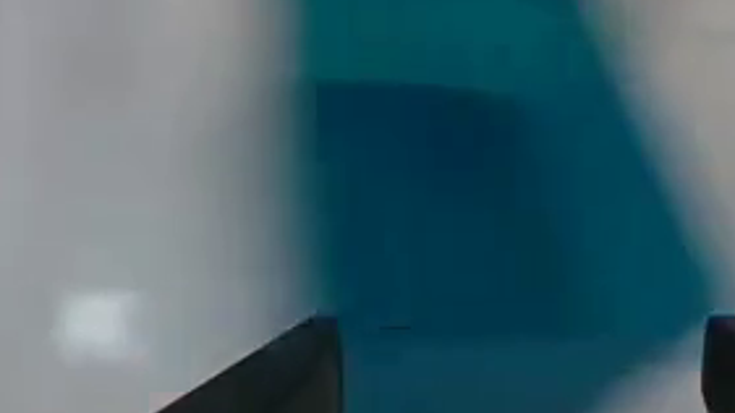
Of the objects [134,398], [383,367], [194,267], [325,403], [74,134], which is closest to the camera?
[325,403]

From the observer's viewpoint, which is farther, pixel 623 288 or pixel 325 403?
pixel 623 288

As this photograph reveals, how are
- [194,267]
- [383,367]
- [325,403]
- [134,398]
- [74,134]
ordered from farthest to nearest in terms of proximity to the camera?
[74,134], [194,267], [134,398], [383,367], [325,403]

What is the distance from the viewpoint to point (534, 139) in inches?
14.50

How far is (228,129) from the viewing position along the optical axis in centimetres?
34.2

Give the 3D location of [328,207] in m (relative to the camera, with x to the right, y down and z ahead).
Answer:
(-0.014, 0.001, 0.320)

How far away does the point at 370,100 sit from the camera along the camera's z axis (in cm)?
36.5

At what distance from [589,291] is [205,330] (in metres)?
0.141

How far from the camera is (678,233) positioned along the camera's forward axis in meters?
0.270

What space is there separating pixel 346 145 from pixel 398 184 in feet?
0.090

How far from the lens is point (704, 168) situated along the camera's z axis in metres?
0.388

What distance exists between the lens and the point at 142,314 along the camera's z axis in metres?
0.279

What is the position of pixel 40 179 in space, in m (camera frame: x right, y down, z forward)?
(-0.113, -0.009, 0.307)

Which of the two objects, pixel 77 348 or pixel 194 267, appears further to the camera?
pixel 194 267

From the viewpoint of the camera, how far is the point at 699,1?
1.611 ft

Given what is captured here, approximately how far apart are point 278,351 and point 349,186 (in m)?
0.236

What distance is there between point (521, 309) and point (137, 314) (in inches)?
5.20

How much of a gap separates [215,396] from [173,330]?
200 millimetres

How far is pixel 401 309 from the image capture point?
0.295m

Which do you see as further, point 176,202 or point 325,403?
point 176,202

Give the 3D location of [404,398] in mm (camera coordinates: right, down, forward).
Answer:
(11, 55, 242)

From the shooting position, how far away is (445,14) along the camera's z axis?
356 mm

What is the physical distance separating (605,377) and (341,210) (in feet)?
0.395
